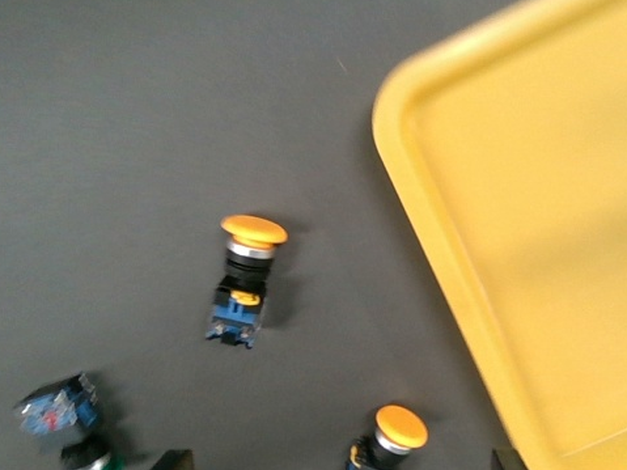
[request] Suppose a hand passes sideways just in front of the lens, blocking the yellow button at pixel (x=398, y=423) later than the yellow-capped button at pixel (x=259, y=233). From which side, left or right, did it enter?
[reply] left
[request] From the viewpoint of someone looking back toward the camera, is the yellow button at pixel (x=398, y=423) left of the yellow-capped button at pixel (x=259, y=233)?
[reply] yes
